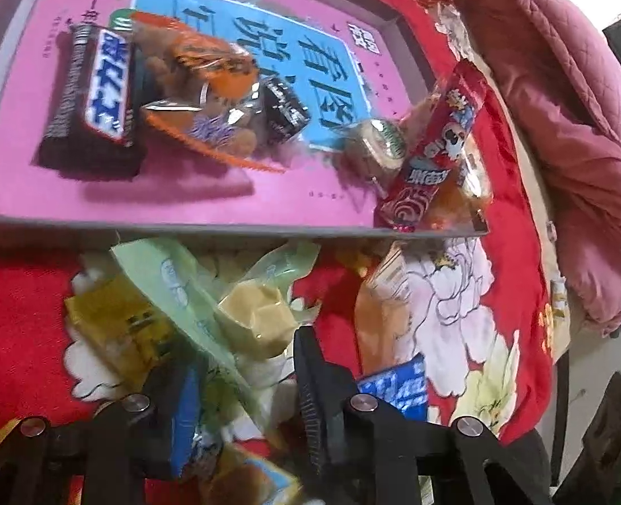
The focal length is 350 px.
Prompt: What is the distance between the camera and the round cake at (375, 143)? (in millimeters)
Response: 192 millimeters.

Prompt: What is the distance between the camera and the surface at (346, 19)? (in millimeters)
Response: 264 millimeters.

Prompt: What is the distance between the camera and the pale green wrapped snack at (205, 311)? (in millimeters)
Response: 107 millimeters.

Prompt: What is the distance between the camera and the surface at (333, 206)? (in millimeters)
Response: 189 millimeters.

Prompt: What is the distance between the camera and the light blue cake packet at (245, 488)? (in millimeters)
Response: 103 millimeters.

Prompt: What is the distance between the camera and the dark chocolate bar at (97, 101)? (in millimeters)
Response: 107 millimeters.

